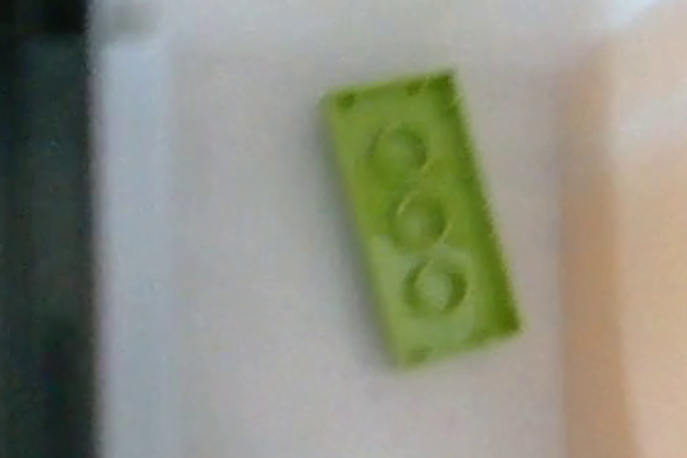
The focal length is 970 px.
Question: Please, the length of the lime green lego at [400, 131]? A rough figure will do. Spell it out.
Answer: sixty-three millimetres

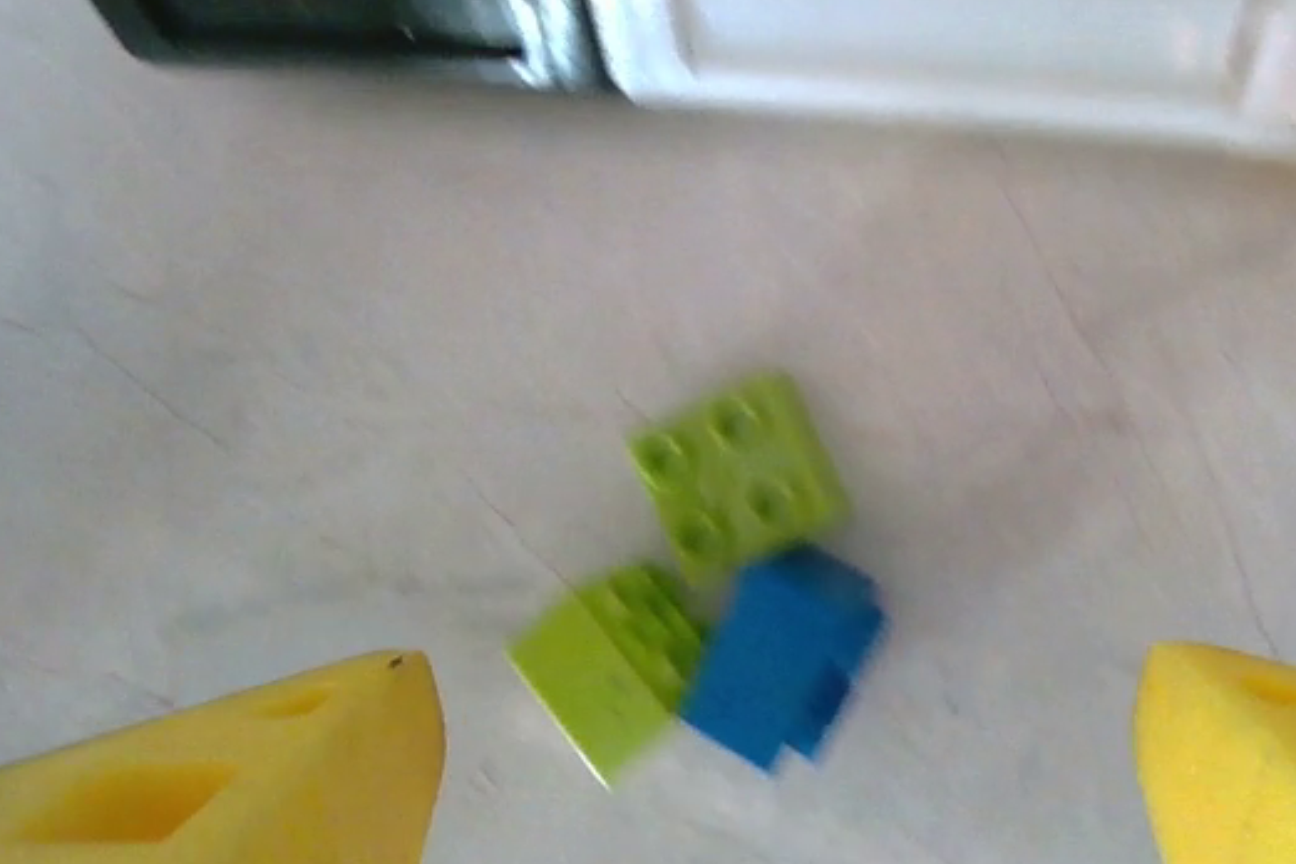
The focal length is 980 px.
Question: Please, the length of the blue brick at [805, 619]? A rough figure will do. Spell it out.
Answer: thirty-nine millimetres

